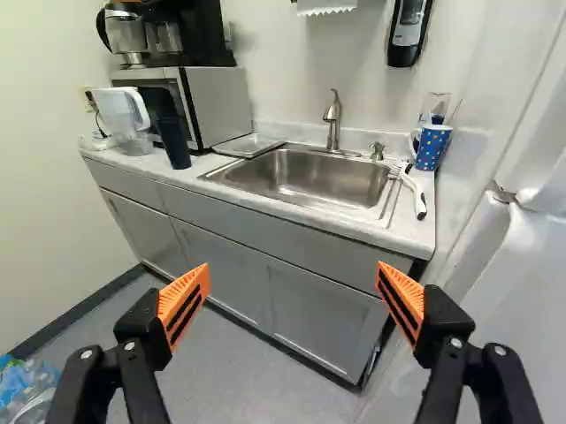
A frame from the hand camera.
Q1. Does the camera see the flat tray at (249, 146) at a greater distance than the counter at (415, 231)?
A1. yes

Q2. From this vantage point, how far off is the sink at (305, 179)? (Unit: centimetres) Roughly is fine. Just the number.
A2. 97

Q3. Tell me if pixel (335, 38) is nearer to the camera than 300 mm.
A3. no

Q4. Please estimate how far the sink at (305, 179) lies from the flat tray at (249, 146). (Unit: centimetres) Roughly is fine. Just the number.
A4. 30

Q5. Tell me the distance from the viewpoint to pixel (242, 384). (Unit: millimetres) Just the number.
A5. 911

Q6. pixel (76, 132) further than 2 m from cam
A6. no

